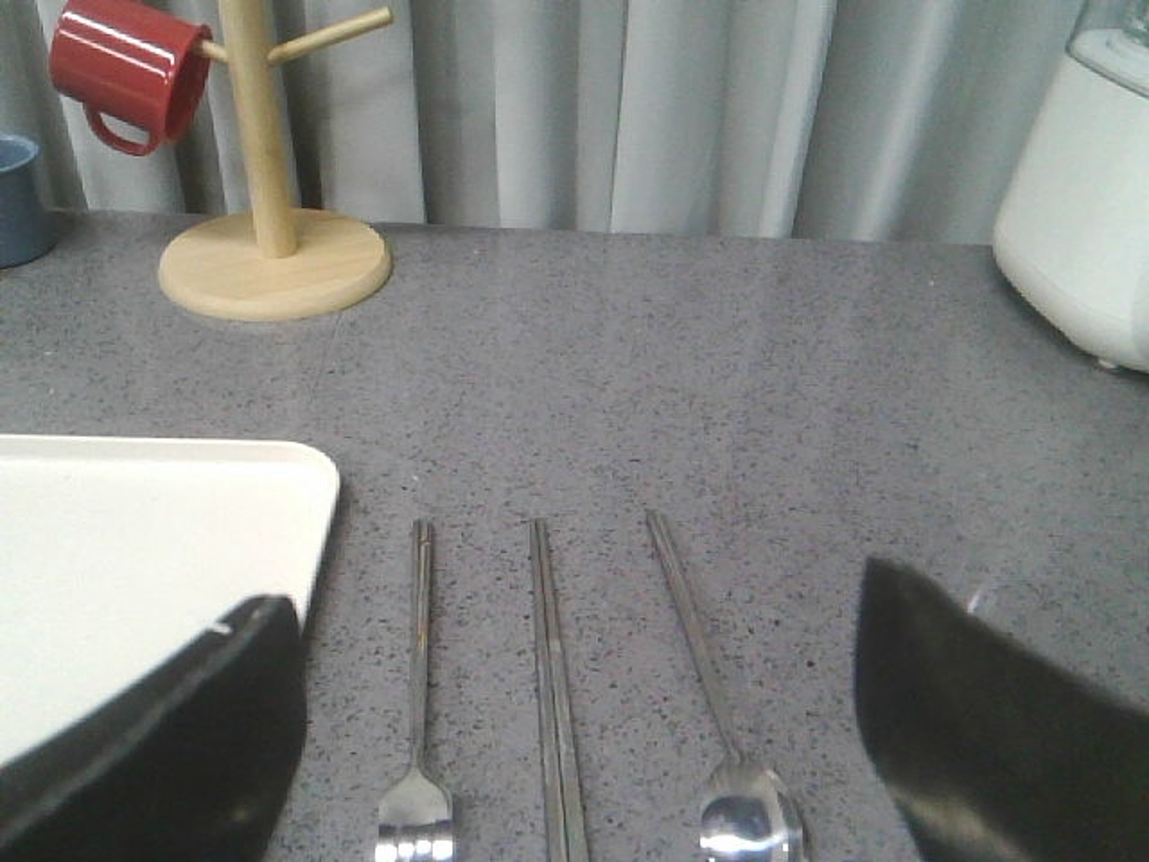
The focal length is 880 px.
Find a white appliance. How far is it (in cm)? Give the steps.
Pixel: (1070, 232)
Edges: (1070, 38), (1070, 340)
Apparent size = 340 − 38 = 302 px
Physical size ≈ 18.6 cm
Distance = focal length × physical size / apparent size = 880 × 18.6 / 302 = 54.2 cm
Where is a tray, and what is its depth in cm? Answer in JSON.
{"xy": [133, 539], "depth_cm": 39.3}
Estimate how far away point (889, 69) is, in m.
0.638
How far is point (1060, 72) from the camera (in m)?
0.560
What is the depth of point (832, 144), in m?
0.673
